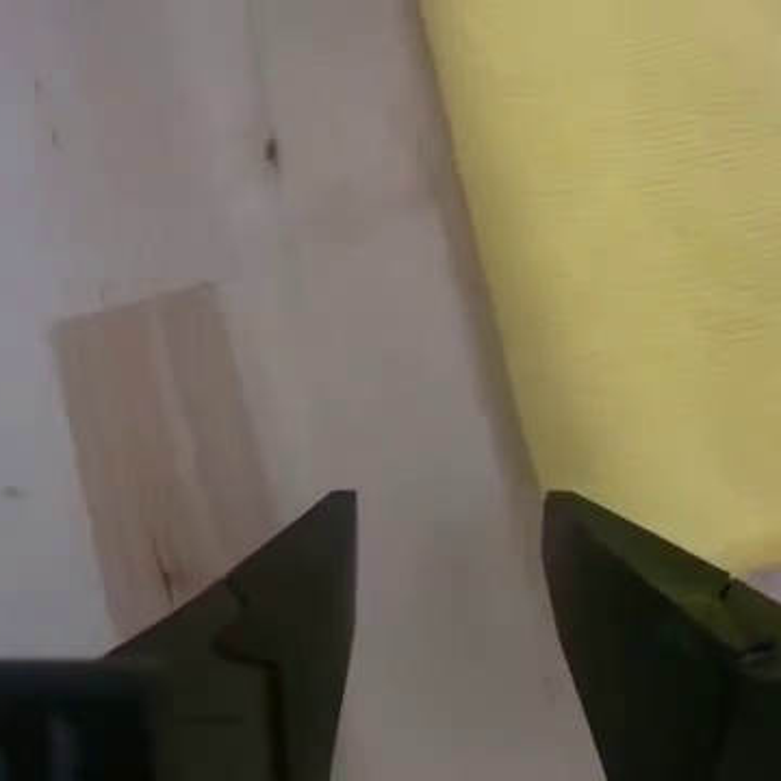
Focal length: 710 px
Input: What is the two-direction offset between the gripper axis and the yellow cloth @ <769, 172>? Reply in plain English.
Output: It's 2.9 in to the right and 1.9 in up in the gripper's frame.
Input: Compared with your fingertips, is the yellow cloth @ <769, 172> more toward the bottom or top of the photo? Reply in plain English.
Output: The yellow cloth @ <769, 172> is nearer the top of the photo than the fingertips.
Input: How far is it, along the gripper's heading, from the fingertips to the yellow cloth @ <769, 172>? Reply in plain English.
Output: About 2.5 in, forward only.
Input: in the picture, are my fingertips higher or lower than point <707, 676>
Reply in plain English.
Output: In the picture, the fingertips appear higher than point <707, 676>.
